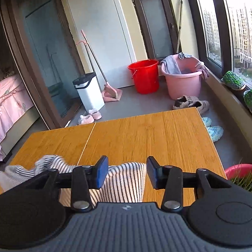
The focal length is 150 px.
Input: To pick up the red bucket at pixel (143, 76), how wide is it across? In m, please. Reply in plain English.
Output: Close to 0.28 meters.
Input: Pick the farther one: the pink basin at pixel (184, 80) or the white bin at pixel (90, 92). Reply in plain English.
Output: The white bin is farther.
